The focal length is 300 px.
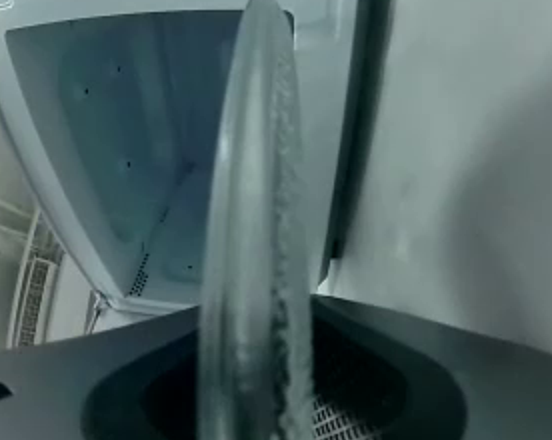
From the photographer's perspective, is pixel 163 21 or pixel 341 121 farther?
pixel 163 21

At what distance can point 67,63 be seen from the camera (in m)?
0.188

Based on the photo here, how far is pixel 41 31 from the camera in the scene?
14.1 cm

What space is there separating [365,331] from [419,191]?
5.7 cm

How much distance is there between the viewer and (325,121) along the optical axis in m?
0.154

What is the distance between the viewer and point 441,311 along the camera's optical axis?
9.3cm

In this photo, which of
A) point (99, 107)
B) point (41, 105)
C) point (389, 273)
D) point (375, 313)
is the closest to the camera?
point (375, 313)

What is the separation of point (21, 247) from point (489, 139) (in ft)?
12.018

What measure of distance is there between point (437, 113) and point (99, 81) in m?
0.308

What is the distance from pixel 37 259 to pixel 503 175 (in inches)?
134.97

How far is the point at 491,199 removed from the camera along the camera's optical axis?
0.219ft

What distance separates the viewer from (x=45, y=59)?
156mm

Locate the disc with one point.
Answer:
[245, 311]

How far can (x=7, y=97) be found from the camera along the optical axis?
14.9cm

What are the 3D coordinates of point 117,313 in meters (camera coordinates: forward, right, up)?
(0.311, -0.170, -0.106)

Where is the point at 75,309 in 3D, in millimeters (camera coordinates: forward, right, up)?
(2963, -2141, -1033)

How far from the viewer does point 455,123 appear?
0.081 metres

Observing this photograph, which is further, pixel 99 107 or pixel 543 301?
pixel 99 107
